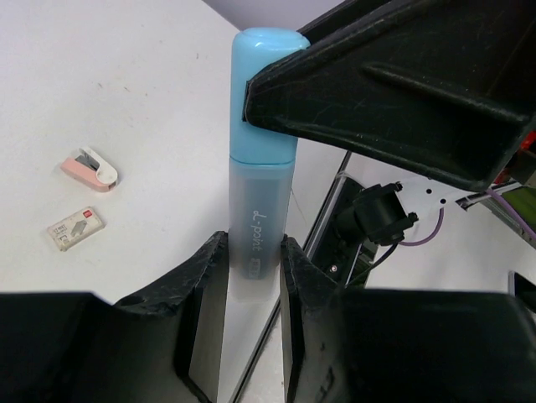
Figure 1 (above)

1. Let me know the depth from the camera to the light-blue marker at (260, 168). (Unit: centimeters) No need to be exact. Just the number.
11
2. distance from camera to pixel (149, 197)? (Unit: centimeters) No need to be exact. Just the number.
46
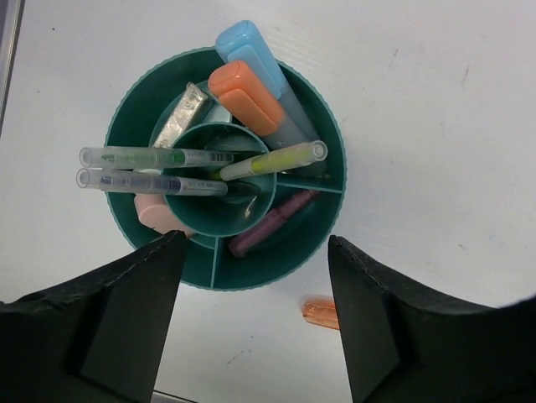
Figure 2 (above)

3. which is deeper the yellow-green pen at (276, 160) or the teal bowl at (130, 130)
teal bowl
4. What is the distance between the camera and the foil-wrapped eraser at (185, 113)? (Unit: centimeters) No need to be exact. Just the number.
23
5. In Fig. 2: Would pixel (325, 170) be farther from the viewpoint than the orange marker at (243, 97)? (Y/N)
Y.
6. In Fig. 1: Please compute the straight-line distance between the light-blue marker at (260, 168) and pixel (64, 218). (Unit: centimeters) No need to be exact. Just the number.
39
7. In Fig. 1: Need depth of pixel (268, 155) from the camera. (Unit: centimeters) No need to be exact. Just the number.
11
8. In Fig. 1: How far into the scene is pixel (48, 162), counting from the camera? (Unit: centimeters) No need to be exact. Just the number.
42
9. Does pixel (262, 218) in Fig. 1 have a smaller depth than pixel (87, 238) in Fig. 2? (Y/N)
Y.
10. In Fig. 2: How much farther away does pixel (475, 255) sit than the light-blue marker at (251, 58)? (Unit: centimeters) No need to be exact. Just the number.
14
